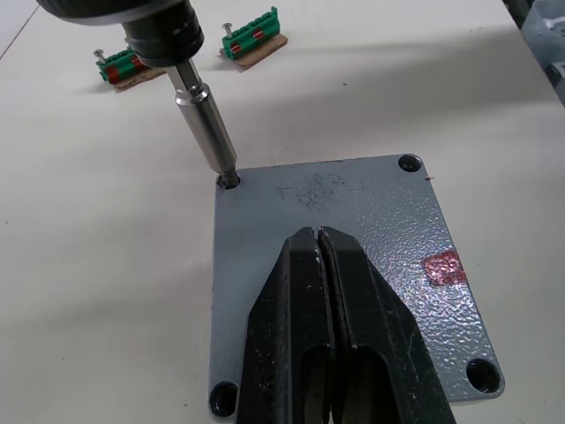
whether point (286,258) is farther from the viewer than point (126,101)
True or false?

False.

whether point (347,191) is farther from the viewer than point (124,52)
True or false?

False.

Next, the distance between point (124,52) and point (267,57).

~0.099 metres.

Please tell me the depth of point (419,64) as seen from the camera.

~0.232 metres.

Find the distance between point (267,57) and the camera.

~0.247 metres.

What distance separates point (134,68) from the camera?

~0.238 metres.

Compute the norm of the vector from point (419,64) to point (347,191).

~0.167 metres.

